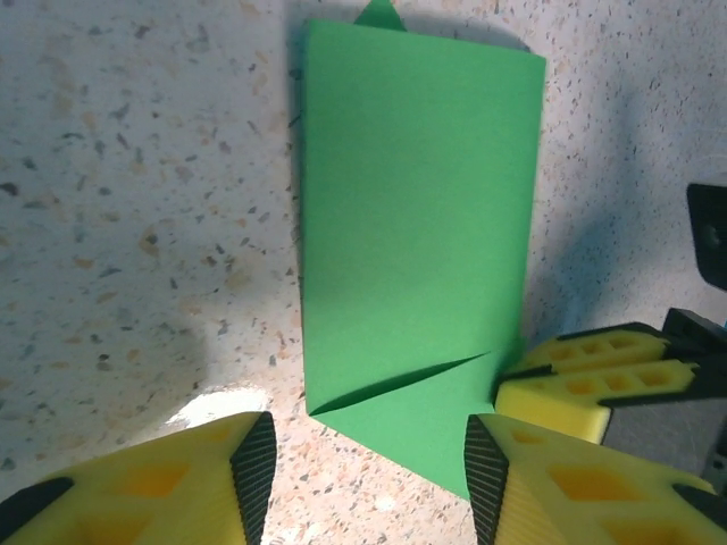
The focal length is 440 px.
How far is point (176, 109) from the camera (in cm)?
8.3
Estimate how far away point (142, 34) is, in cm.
7.7
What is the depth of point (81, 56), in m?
0.072
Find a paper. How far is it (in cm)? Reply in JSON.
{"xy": [423, 124], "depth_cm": 12.0}
